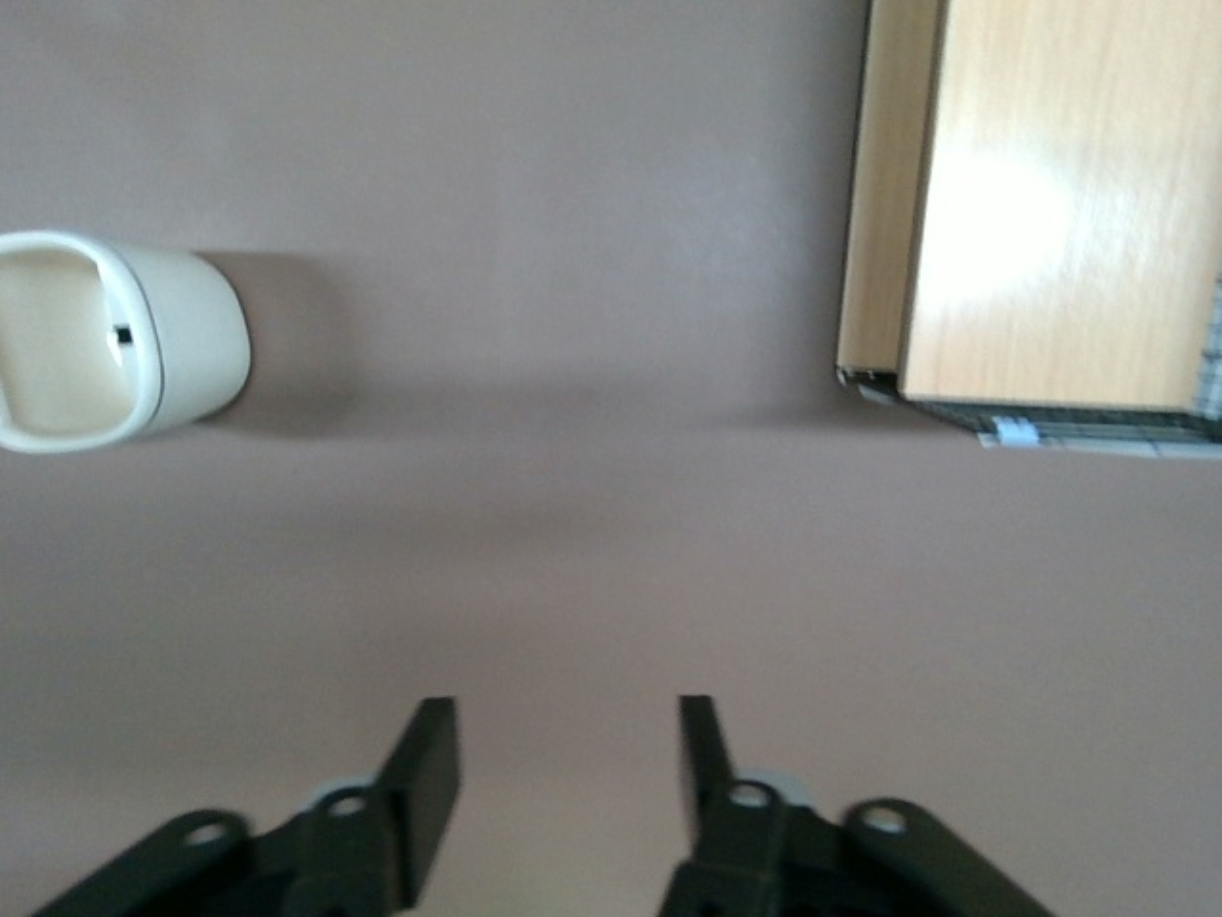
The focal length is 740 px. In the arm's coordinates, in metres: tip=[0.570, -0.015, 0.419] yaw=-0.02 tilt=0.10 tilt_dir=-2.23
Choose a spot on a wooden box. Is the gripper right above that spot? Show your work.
Wooden box: pixel (1051, 213)
Where the gripper would land: (642, 414)
Gap right in the image ≈ 0.215 m
Gap up in the image ≈ 0.125 m
Image right, in the arm's axes = (cos(yaw), sin(yaw)) = (cos(-0.02), sin(-0.02)) = (1.000, -0.020)
Image up, in the arm's axes = (-sin(yaw), cos(yaw)) = (0.020, 1.000)
Move = gap right · image right + gap up · image up = 0.215 · (1.000, -0.020) + 0.125 · (0.020, 1.000) = (0.217, 0.121) m
Goal = tip + move = (0.570, -0.015) + (0.217, 0.121) = (0.787, 0.106) m
Distance to move = √(0.217² + 0.121²) = 0.248 m
Lined up (within 0.02 m)? 0.248 ≥ 0.02, so no
